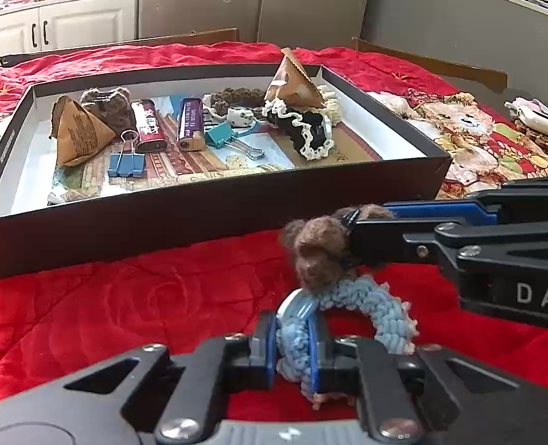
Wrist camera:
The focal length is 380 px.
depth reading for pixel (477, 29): 98.2 centimeters.
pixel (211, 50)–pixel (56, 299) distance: 46.5 centimeters.
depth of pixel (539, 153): 40.5 centimeters.
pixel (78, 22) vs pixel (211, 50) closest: Pixel (211, 50).
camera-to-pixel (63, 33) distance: 133.2 centimeters.
